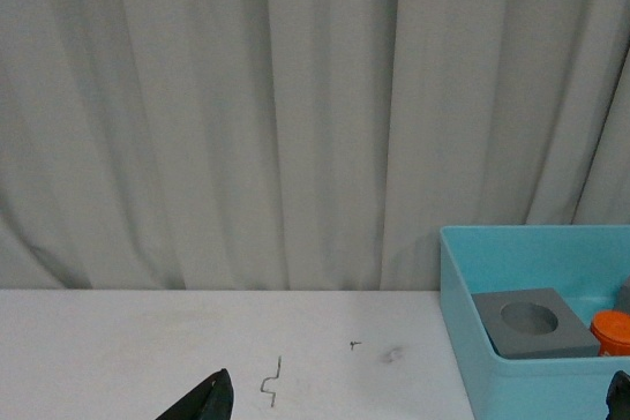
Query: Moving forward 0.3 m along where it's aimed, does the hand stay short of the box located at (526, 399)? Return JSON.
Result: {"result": false}
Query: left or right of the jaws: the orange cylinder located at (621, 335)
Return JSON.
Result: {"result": "right"}
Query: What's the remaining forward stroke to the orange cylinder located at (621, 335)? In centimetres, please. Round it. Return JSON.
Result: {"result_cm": 24}
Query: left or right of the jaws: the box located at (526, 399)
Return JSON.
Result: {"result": "right"}
